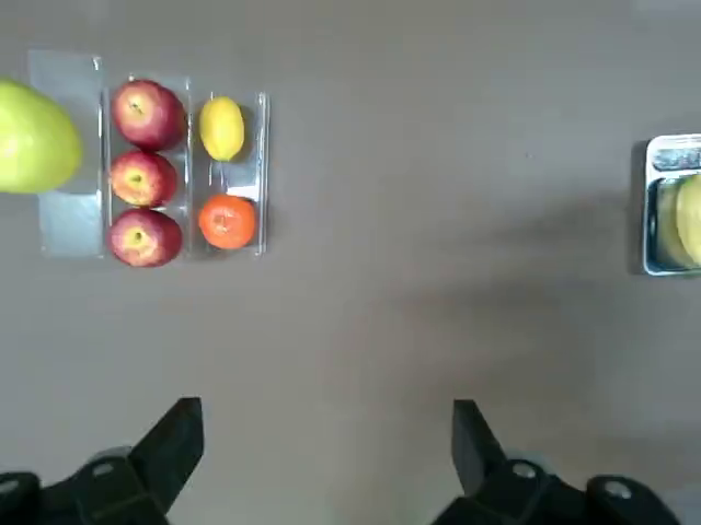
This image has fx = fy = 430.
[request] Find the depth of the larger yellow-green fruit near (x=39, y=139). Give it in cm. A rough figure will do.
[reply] Roughly 42 cm.
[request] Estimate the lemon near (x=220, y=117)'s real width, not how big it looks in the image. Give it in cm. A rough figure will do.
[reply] Roughly 6 cm.
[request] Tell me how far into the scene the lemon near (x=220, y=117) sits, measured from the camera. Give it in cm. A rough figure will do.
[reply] Roughly 55 cm.
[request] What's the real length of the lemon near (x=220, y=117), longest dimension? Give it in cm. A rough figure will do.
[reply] Roughly 8 cm.
